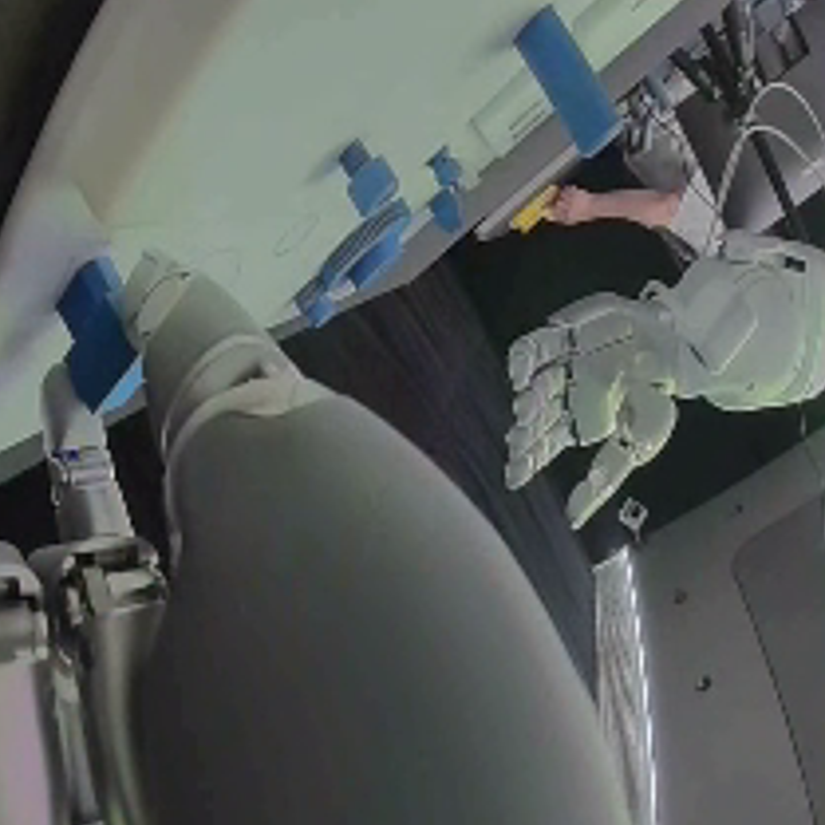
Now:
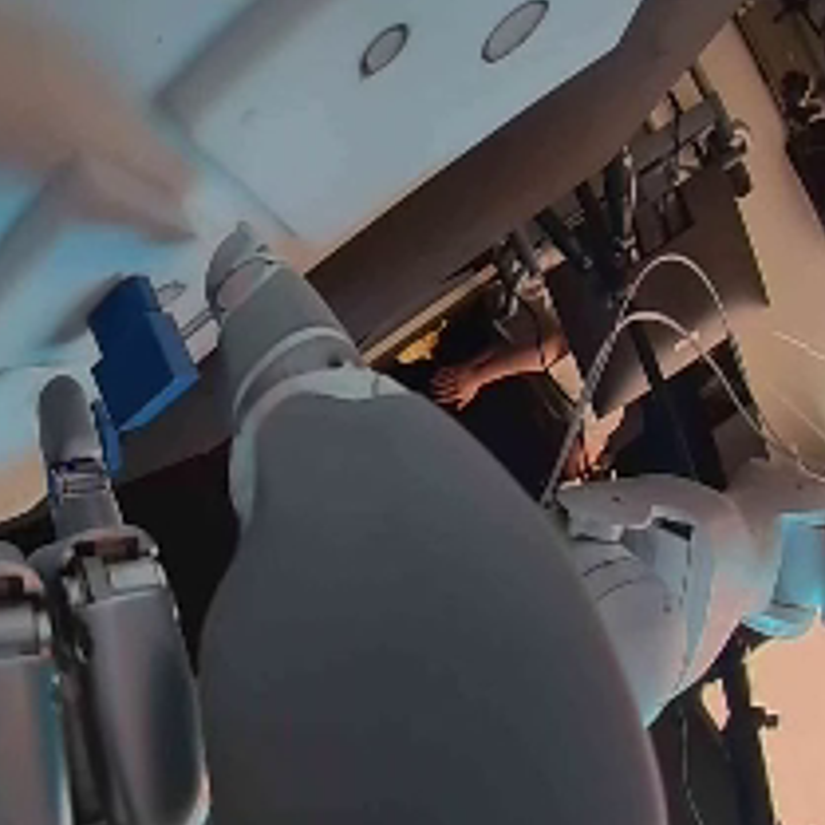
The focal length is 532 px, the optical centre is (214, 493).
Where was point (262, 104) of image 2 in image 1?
[595, 35]
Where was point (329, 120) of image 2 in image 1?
[606, 35]
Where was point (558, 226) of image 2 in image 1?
[687, 61]
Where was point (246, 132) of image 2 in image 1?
[586, 45]
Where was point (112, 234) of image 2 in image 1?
[533, 86]
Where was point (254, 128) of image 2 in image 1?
[588, 43]
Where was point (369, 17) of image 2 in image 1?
[633, 1]
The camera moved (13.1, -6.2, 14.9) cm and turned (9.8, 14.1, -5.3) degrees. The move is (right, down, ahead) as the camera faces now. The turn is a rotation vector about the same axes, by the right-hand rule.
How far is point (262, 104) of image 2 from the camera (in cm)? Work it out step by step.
Same point in image 1: (595, 35)
Lens distortion: too large to triangulate
Estimated depth ≈ 9.2 cm
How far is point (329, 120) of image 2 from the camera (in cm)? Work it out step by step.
Same point in image 1: (606, 35)
Lens distortion: too large to triangulate
Estimated depth ≈ 11.1 cm
